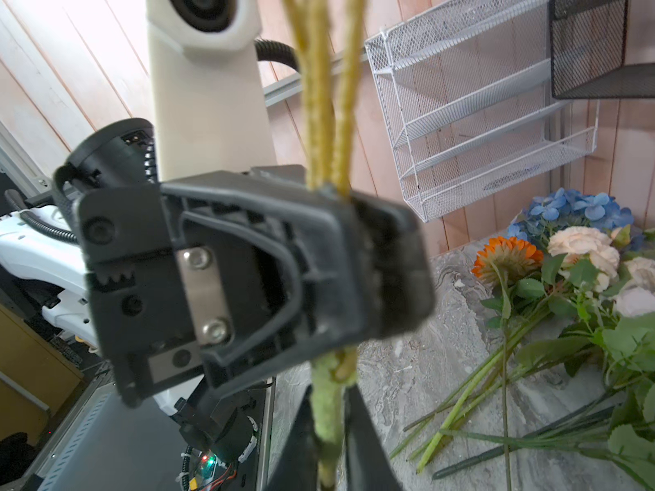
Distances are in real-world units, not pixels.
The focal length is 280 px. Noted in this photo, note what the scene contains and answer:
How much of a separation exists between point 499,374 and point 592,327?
0.443 feet

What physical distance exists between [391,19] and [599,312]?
1.726 feet

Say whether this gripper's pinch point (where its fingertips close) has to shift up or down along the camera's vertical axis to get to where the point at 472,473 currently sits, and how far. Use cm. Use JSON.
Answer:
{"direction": "down", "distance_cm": 19.4}

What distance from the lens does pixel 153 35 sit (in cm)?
9.1

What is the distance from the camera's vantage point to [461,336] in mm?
452

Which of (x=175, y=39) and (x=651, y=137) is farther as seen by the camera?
(x=651, y=137)

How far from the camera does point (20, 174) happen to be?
53.5 centimetres

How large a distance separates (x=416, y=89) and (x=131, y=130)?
1.713 ft

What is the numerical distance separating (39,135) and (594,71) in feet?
3.19

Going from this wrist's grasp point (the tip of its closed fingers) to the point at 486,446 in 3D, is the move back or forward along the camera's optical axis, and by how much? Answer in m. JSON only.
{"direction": "forward", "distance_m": 0.232}

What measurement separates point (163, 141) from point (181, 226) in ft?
0.14

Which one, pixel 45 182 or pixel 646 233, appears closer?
pixel 646 233

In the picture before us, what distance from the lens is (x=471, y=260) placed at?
22.99 inches

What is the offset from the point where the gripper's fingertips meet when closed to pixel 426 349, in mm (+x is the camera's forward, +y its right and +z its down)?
(364, 165, 114)

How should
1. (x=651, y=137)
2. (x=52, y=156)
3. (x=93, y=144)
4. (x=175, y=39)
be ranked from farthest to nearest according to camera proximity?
(x=52, y=156) > (x=651, y=137) > (x=93, y=144) > (x=175, y=39)

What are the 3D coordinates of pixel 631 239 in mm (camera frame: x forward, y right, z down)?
(415, 468, -9)

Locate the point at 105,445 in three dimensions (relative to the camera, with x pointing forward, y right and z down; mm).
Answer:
(568, -452, 383)

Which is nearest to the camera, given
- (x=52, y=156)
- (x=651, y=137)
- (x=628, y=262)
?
(x=628, y=262)

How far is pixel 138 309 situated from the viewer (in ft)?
0.30

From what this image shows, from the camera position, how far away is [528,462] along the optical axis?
0.30m

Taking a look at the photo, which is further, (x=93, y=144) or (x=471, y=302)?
(x=471, y=302)

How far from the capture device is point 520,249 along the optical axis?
1.454 ft

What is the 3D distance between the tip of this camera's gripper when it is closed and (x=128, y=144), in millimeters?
167

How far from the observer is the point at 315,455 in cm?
6.5

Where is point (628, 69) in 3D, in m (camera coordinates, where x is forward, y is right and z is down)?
(0.386, 0.434, -0.237)

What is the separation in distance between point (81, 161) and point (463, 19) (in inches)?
21.02

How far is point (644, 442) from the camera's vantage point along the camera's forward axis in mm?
218
